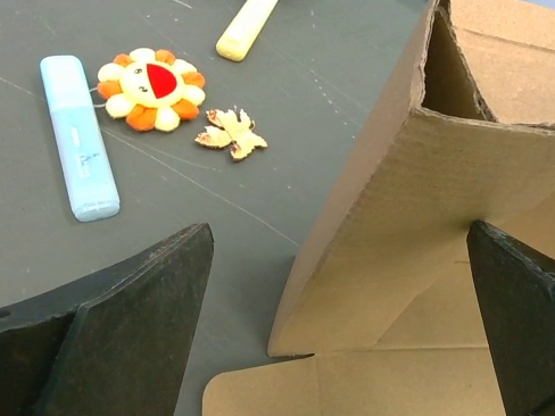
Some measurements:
**Question:** With respect to the gripper's fingertips, which is closer: the yellow marker @ <241, 33> or the paper box @ <494, 122>?
**Answer:** paper box

**Question:** If the gripper wants to line up with the blue marker @ <84, 161>, which way should it move laterally?
**Answer:** left

**Question:** Is the blue marker @ <84, 161> a place that the paper box @ <494, 122> reaches by moving closer to the camera or farther from the camera?
**Answer:** farther

